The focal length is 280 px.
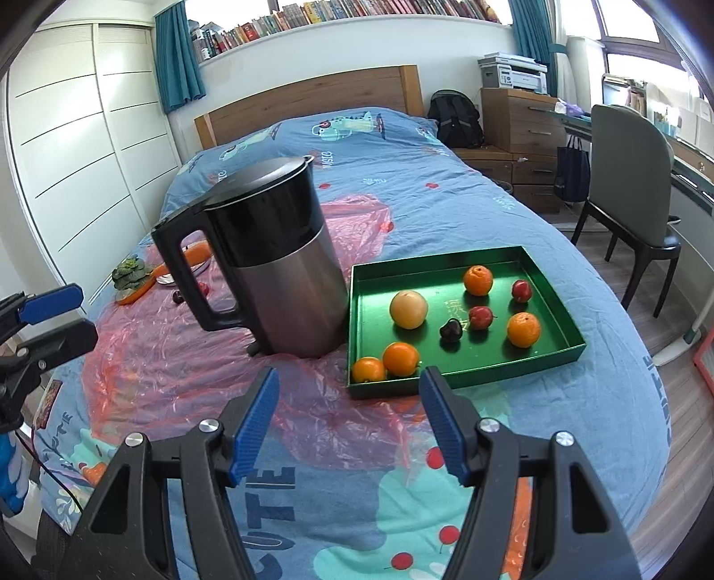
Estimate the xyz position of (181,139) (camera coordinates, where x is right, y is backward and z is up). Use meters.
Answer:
(-1.278, -1.560, 1.229)

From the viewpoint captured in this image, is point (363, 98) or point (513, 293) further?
point (363, 98)

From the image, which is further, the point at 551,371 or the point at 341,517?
the point at 551,371

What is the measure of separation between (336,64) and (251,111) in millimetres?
639

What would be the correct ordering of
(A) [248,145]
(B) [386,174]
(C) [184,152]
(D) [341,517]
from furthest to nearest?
(C) [184,152], (A) [248,145], (B) [386,174], (D) [341,517]

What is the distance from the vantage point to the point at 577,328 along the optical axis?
25.4 centimetres

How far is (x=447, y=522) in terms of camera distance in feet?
0.564

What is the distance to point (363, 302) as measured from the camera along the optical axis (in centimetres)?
41.8

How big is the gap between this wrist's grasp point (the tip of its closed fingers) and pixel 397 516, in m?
0.174

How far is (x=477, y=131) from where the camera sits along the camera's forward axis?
53.63 inches

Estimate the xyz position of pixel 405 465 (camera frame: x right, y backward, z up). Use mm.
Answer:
(54, -221, -156)

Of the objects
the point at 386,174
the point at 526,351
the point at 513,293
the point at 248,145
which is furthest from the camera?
the point at 248,145

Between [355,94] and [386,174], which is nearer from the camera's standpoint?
[386,174]

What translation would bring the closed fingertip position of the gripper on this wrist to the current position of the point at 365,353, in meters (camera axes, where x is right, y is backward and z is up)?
(0.020, -0.215, -0.032)

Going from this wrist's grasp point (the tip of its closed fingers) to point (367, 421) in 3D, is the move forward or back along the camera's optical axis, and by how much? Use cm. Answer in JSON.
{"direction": "forward", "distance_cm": 13.4}

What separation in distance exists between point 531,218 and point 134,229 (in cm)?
183.7

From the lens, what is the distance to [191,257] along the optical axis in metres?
0.604

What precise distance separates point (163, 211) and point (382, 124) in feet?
4.065

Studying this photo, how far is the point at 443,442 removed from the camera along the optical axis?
0.266 ft

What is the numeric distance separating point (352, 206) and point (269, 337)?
1.484ft

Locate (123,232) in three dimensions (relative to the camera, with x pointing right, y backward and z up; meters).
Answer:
(-1.264, -1.127, 0.376)

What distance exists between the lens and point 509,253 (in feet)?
1.321

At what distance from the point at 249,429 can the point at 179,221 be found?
22.7cm

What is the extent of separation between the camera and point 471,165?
1384 mm

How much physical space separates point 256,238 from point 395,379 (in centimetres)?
19.7

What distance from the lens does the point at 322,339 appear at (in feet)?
1.145

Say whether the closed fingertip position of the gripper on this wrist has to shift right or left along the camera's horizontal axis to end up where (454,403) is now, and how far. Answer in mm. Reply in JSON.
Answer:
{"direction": "right", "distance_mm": 36}
